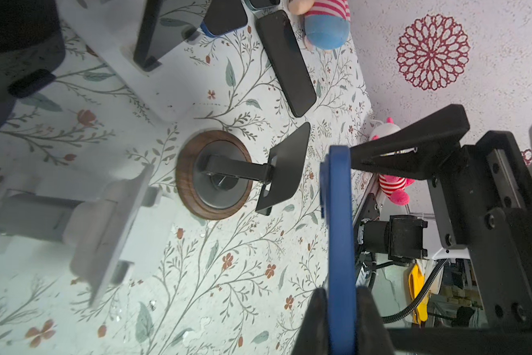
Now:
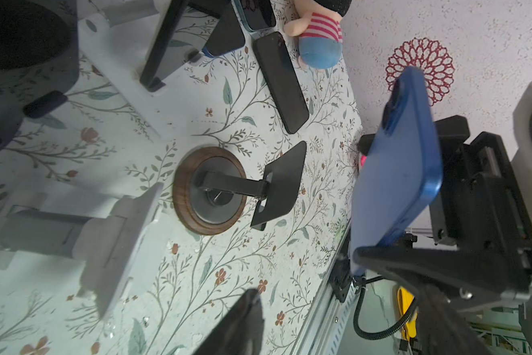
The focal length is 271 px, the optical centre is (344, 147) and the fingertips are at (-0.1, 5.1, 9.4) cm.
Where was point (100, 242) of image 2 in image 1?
[90, 227]
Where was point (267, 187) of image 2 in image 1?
[271, 171]
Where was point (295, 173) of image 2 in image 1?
[298, 157]
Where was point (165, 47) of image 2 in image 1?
[154, 23]
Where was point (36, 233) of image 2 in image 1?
[29, 218]
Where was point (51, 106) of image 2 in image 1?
[39, 85]
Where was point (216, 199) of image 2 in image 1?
[220, 183]
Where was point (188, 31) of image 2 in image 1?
[188, 10]
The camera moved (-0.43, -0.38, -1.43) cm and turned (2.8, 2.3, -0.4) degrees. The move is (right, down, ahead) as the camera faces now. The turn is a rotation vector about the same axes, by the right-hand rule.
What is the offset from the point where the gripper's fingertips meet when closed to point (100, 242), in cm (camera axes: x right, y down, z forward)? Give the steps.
In image 1: (90, 227)
Lens distortion: small
With the camera's turn undone = (90, 227) rotated by (-2.8, -2.3, 0.4) degrees = (64, 243)
Disparity in x = 64 - 100 = -36 px
Pixels from centre = 64 - 344 = -280 px
Depth = (focal length × move right - pixels from centre × move ahead) / disparity = (271 × (-0.43) - (-280) × (-1.43)) / (-36) = (-116.53 - 400.4) / (-36) = -516.93 / (-36) = 14.4 cm
Right of the camera ≈ -12.9 cm
Down from the camera ≈ 4.8 cm
From the fingertips = (right, down, depth) - fingertips = (-12.9, 4.8, 14.4) - (-0.1, 5.1, 9.4) = (-12.8, -0.3, 5.0) cm
Between the fingers? no
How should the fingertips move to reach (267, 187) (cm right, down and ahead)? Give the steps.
In image 1: (271, 171)
Lens distortion: small
With the camera's turn undone = (271, 171) rotated by (-2.8, -2.3, 0.4) degrees = (259, 184)
Disparity in x = 259 - 267 = -8 px, too small to triangulate
Depth by eye ≈ 28.5 cm
Right of the camera ≈ -8.1 cm
Down from the camera ≈ 4.0 cm
From the fingertips = (right, down, depth) - fingertips = (-8.1, 4.0, 28.5) - (-0.1, 5.1, 9.4) = (-8.0, -1.1, 19.1) cm
Between the fingers? no
